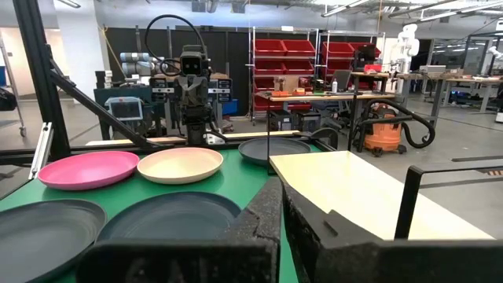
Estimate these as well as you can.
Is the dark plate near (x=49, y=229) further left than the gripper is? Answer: yes
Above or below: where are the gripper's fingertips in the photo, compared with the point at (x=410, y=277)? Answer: The gripper's fingertips appear above the point at (x=410, y=277) in the photo.
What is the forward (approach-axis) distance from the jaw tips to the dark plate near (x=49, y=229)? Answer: The along-axis distance from the fingertips to the dark plate near (x=49, y=229) works out to 20.1 cm.
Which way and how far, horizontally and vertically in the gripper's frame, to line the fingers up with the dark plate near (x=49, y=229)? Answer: The in-plane displacement from the gripper axis to the dark plate near (x=49, y=229) amounts to 30.4 cm left and 18.9 cm down.
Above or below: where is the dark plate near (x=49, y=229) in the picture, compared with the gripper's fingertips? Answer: The dark plate near (x=49, y=229) appears below the gripper's fingertips in the picture.
